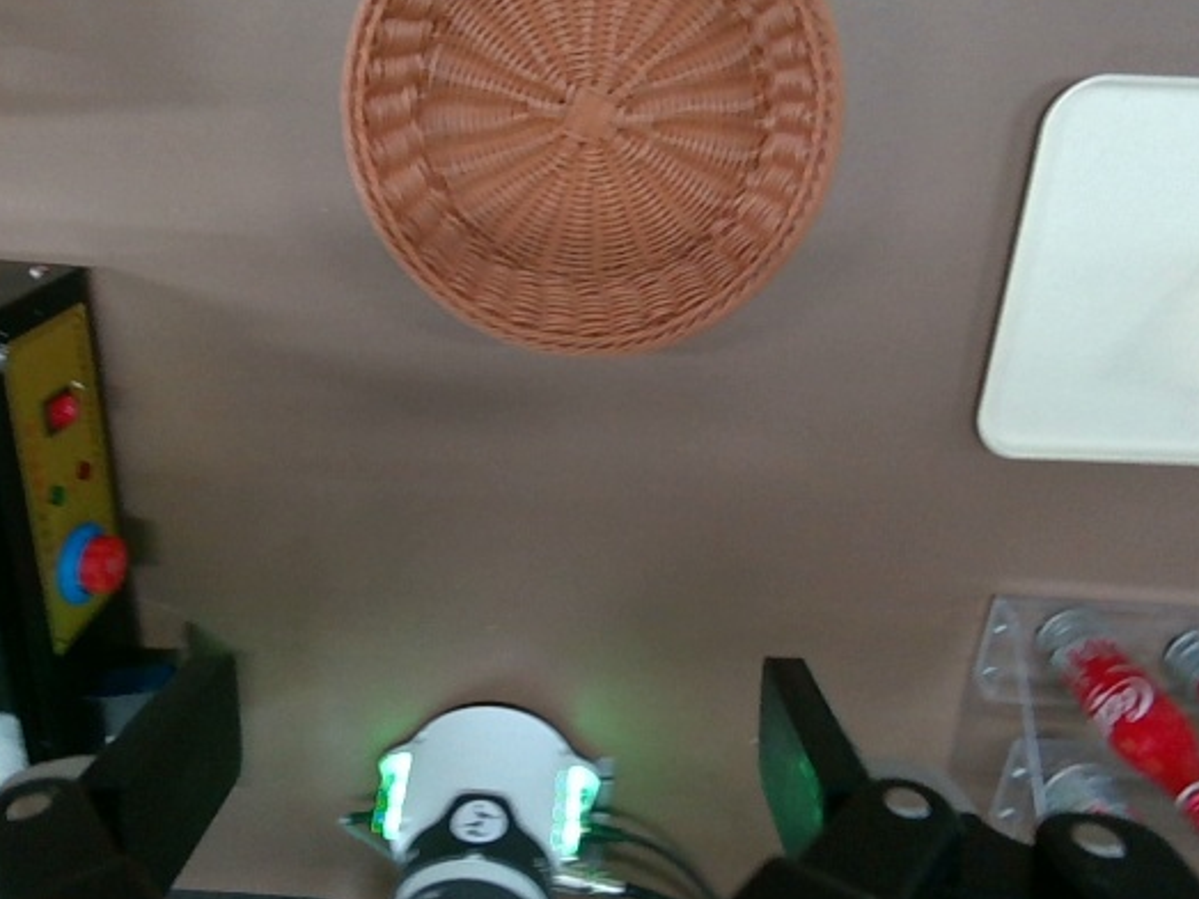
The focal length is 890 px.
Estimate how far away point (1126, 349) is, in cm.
62.1
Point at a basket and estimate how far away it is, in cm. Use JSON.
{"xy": [594, 81], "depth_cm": 55.8}
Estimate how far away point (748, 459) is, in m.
0.663
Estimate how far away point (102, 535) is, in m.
0.659
